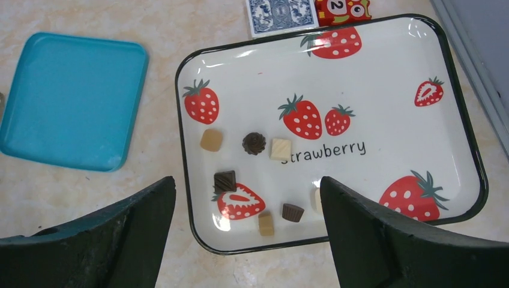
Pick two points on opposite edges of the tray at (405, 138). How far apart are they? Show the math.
Real size: about 35.9 cm
Opposite edges: (182, 154), (466, 113)
Apparent size = sqrt((466 - 182)^2 + (154 - 113)^2) = 287 px
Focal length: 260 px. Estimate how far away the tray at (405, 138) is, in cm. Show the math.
Distance = focal length * real size / apparent size = 260 * 35.9 / 287 = 32.5 cm
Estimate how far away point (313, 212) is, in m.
0.32
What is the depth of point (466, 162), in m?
0.31
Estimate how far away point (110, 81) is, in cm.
36.7
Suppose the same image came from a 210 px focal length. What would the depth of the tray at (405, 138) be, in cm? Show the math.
Distance = focal length * real size / apparent size = 210 * 35.9 / 287 = 26.3 cm
